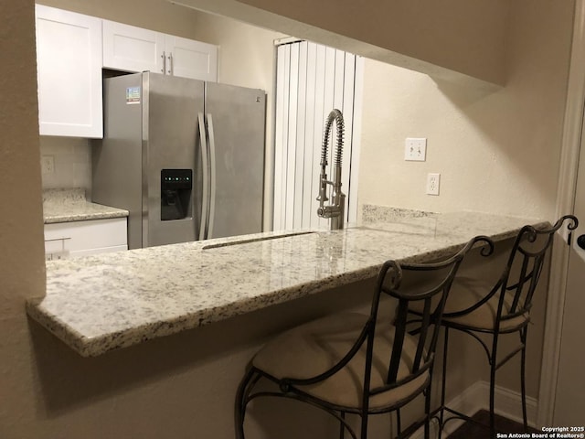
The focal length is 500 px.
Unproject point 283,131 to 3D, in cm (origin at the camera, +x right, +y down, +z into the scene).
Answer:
(-6, -63, 356)

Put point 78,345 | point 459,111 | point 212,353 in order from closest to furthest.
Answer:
point 78,345 < point 212,353 < point 459,111

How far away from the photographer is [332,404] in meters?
1.15

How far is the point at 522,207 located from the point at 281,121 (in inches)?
71.2

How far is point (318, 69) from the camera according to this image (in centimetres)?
329

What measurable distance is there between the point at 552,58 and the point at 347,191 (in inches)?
53.7

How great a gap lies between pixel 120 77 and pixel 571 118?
249cm

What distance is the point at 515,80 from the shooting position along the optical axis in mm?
2330

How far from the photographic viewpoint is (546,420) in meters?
2.36

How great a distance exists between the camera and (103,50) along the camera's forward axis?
122 inches

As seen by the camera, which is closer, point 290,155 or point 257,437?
point 257,437

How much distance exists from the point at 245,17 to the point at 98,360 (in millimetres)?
917

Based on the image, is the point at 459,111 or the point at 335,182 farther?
the point at 459,111

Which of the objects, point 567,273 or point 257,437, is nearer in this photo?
point 257,437

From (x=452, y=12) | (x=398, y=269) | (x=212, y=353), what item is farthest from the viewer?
(x=452, y=12)

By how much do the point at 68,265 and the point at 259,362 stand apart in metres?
0.52

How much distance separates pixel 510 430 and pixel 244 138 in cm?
236

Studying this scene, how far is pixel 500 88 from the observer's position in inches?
93.1

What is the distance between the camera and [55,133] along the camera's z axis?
2.98 meters

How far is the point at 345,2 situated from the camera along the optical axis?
1.46 m

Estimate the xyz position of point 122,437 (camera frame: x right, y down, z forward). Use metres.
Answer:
(-0.37, 0.48, 1.09)

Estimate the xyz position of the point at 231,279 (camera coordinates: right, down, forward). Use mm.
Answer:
(-136, 134, 1109)

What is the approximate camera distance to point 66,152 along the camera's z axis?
11.0 feet
